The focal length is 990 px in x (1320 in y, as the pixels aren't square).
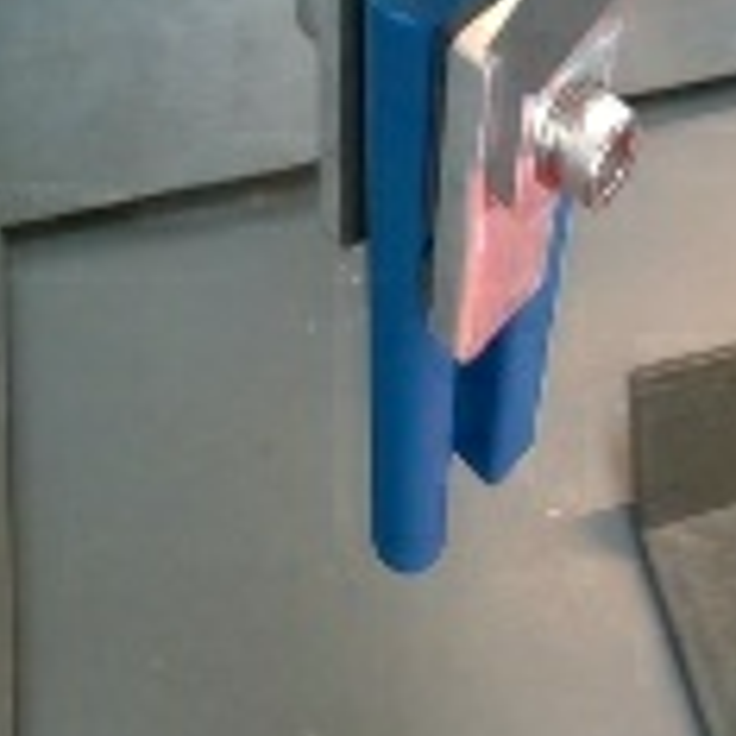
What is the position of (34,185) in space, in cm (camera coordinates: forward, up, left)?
(38.1, 5.2, 12.8)

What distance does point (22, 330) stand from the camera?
0.369m

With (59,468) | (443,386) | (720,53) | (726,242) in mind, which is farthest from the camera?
(720,53)

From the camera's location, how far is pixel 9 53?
374mm

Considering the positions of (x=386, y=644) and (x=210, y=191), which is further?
(x=210, y=191)

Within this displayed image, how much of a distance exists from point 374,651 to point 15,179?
0.195 meters

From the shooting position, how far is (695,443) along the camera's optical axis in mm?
324

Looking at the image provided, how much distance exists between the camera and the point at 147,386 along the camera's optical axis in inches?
14.07

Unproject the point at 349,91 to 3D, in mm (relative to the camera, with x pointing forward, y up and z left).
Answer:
(143, 30, 3)

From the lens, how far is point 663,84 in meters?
0.421

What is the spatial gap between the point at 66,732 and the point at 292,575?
3.13 inches

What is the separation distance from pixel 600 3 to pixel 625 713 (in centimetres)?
23.0

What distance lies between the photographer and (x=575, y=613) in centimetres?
31.9

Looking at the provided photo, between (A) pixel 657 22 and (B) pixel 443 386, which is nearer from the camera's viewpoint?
(B) pixel 443 386

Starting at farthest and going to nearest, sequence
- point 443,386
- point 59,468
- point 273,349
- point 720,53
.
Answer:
point 720,53 > point 273,349 > point 59,468 > point 443,386

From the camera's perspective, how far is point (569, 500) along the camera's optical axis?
33.9 cm

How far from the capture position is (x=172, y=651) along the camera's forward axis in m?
0.311

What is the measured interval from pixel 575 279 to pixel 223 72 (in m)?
0.149

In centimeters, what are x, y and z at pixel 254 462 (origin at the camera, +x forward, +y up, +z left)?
(34.4, -2.5, 3.9)

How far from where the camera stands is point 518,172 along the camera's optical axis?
0.402ft

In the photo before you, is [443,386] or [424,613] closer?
[443,386]

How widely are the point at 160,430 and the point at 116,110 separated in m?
0.100
